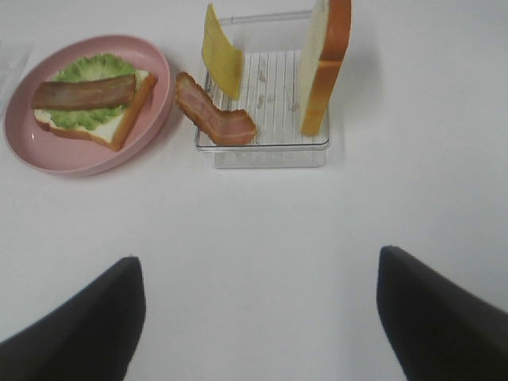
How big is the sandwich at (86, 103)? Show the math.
Actual span: about 11.9 cm
Edges: (70, 137), (111, 54)
Apparent span = sqrt((111 - 70)^2 + (137 - 54)^2) = 93 px
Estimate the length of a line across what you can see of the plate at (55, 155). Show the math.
Actual span: about 20.0 cm
Edges: (12, 150), (168, 63)
Apparent span = sqrt((168 - 12)^2 + (150 - 63)^2) = 179 px
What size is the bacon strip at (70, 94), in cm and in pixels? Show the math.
Actual span: about 12.3 cm
Edges: (33, 98), (134, 89)
Apparent span = sqrt((134 - 33)^2 + (98 - 89)^2) = 101 px
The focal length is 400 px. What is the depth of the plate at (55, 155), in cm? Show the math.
Distance from the camera = focal length * actual span / apparent span = 400 * 20.0 / 179 = 44.7 cm
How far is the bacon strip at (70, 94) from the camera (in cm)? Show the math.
Distance from the camera = focal length * actual span / apparent span = 400 * 12.3 / 101 = 48.7 cm
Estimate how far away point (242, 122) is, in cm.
44.4
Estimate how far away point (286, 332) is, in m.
0.34
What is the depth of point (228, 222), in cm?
39.6
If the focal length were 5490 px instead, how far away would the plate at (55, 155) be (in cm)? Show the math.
Distance from the camera = focal length * actual span / apparent span = 5490 * 20.0 / 179 = 613.4 cm
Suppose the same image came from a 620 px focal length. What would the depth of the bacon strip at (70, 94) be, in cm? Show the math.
Distance from the camera = focal length * actual span / apparent span = 620 * 12.3 / 101 = 75.5 cm
